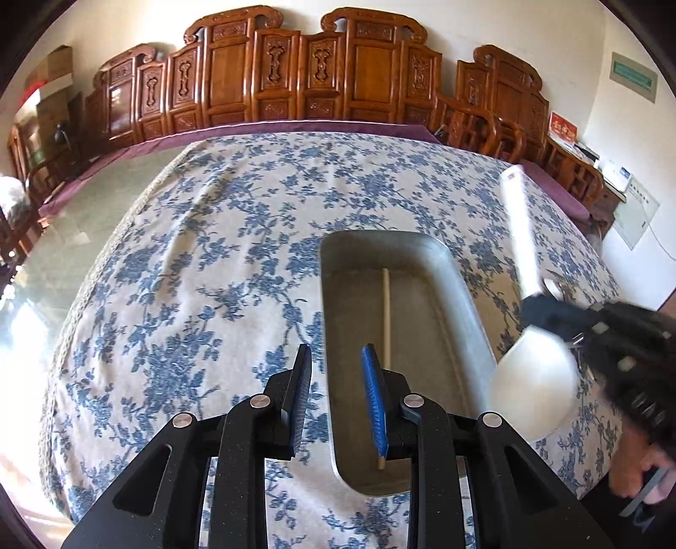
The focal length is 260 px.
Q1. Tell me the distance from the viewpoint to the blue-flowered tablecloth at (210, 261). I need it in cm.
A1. It's about 27.2 centimetres away.

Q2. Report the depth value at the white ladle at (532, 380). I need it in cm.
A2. 11.3 centimetres, roughly.

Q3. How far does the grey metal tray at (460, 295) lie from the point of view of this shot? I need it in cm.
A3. Its depth is about 20.7 centimetres.

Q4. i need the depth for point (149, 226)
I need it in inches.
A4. It's 12.2 inches away.

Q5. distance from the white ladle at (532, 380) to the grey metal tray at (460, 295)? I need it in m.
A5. They're about 0.105 metres apart.

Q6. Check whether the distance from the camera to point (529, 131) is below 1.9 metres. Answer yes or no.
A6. yes

